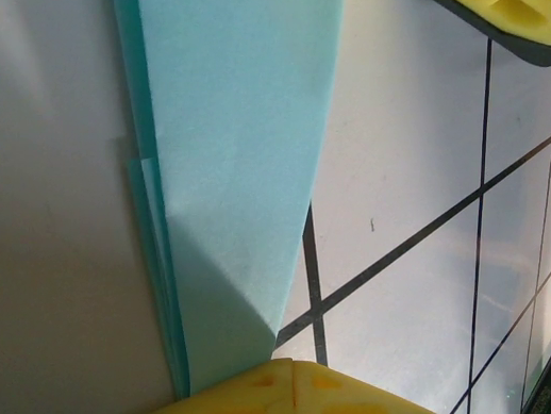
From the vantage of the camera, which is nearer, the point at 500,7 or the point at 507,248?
the point at 500,7

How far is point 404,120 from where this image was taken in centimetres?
11.5

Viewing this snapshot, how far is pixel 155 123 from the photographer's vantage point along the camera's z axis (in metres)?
0.07

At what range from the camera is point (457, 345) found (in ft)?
0.57

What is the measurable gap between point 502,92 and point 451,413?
0.460ft

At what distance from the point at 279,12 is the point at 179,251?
46mm

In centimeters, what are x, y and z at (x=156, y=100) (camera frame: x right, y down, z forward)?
(-1.8, -1.6, 6.4)

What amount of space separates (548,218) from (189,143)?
0.831 feet

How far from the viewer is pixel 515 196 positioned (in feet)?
0.64

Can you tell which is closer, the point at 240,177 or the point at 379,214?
the point at 240,177

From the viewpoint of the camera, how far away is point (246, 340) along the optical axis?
0.276 feet

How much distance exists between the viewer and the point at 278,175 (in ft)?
0.27

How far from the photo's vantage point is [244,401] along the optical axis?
70mm

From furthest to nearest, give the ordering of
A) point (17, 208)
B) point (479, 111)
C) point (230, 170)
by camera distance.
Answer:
point (479, 111) → point (230, 170) → point (17, 208)

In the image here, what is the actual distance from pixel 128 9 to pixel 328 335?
83 millimetres

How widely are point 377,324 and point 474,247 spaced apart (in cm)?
7.1

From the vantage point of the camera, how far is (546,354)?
0.33 m

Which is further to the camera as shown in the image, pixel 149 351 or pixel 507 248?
pixel 507 248

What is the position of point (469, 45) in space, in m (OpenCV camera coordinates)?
(0.062, -0.052, 0.135)

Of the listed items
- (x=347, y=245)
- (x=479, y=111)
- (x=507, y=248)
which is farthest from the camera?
(x=507, y=248)

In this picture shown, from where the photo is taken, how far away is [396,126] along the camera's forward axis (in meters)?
0.11

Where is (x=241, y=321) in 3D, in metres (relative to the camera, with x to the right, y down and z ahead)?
(-0.007, 0.023, 0.083)
